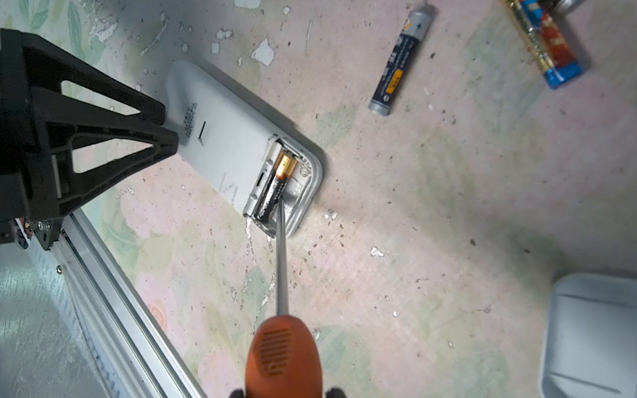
Query: Along the camera's optical axis, how much farther is pixel <481, 124> than the screwdriver at <282, 357>? Give it in m. Format: JSON
Result: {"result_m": 0.065}
Query: When you look at this photo, can you tell me which of the two, pixel <339, 103> or pixel <587, 162>, is positioned farther away from the camera that took it? Format: JSON
Result: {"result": "pixel <339, 103>"}
Query: Find the real distance, not the image one, between pixel <339, 103> and the screwdriver at <282, 357>. Give it in m. Format: JSON
Result: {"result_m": 0.131}
Query: Is pixel <282, 60> in front of pixel <450, 138>, as seen from the camera? Format: JSON
Result: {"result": false}
Query: From where this photo was taken, how far away is pixel <398, 303>? Give it in m. Format: JSON
Result: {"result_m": 0.175}
Query: Looking at this photo, what's the depth of pixel <369, 257>? Give it in m. Format: JSON
Result: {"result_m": 0.181}
